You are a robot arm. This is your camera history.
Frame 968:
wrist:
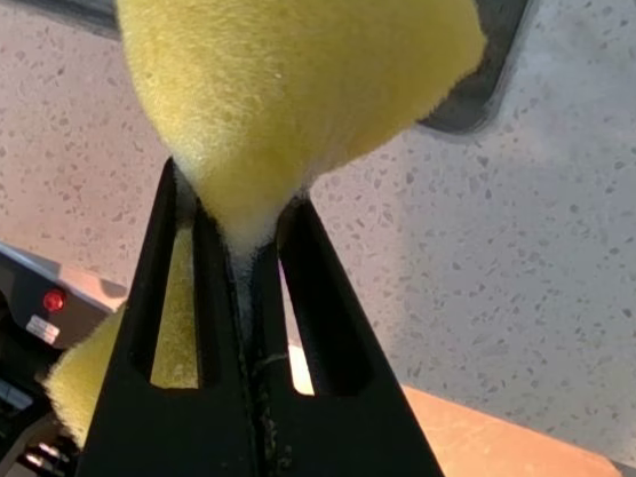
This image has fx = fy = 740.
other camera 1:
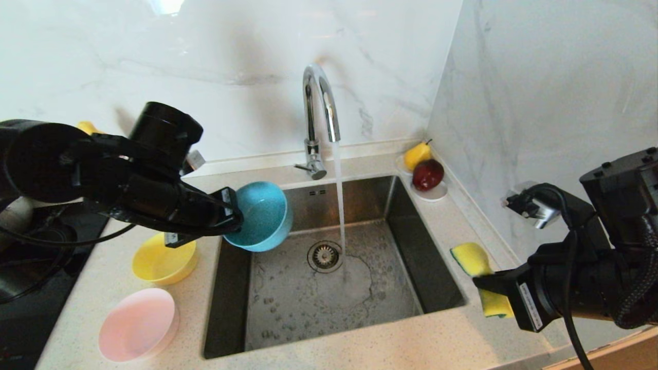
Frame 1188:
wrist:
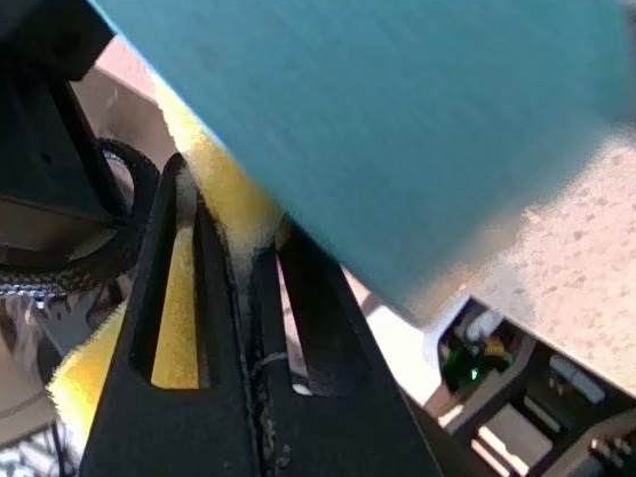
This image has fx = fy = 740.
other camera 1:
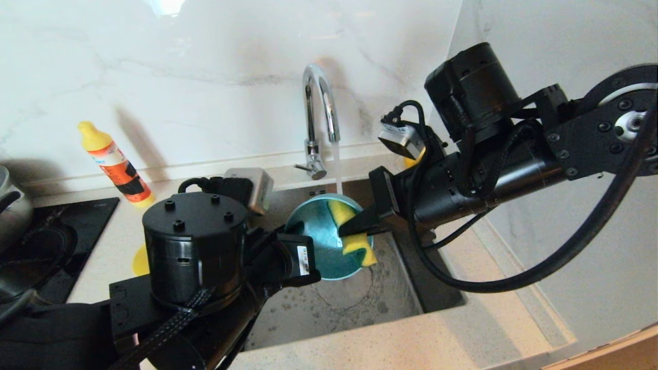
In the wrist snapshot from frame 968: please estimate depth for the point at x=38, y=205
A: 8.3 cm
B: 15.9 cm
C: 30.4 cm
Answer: C
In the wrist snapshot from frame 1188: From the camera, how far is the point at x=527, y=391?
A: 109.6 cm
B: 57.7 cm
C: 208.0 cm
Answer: A
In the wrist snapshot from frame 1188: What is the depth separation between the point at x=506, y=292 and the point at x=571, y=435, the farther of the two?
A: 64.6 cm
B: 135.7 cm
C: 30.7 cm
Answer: A
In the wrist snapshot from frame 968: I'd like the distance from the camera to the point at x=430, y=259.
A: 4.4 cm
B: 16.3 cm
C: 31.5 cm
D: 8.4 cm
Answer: C
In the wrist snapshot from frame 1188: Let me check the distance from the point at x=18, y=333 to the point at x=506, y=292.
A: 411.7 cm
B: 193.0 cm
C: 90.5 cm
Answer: B
